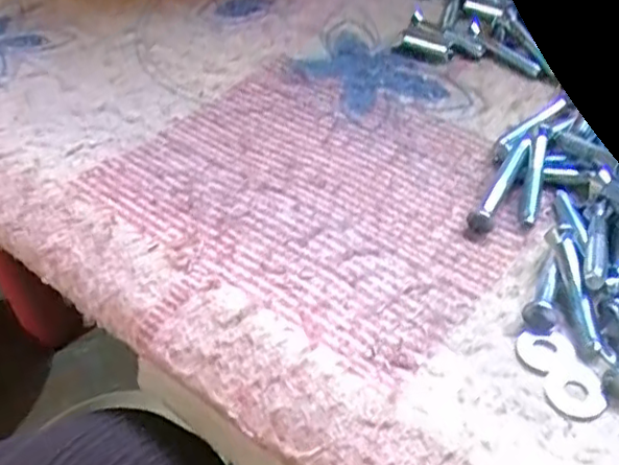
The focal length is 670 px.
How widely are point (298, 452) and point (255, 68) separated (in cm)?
23.8

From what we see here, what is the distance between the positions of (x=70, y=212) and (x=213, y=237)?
0.072 meters

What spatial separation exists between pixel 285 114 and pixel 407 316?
15.2cm

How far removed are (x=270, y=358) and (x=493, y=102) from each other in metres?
0.206

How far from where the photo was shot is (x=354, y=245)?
302mm

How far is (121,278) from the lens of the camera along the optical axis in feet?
0.955

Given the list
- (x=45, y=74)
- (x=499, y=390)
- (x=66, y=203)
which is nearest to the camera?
(x=499, y=390)

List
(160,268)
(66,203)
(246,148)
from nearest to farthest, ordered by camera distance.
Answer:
(160,268), (66,203), (246,148)

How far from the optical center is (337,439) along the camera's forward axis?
0.240 metres

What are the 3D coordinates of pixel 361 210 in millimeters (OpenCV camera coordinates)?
(25, -10, 320)

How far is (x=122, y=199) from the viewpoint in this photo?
0.324 metres

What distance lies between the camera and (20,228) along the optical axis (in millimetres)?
321

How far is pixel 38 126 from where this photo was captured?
358mm

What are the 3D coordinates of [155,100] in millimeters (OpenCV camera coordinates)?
(-87, -74, 376)

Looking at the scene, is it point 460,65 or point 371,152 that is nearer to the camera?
point 371,152

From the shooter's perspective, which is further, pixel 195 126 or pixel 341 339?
pixel 195 126

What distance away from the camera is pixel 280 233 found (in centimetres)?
30.7

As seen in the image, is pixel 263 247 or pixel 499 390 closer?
pixel 499 390

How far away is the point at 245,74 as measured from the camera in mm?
395

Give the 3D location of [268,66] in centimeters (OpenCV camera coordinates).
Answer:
(-2.4, -9.9, 40.1)

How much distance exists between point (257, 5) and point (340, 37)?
66 mm

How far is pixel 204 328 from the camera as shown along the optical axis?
10.70 inches

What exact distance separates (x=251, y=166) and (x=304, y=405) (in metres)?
0.141
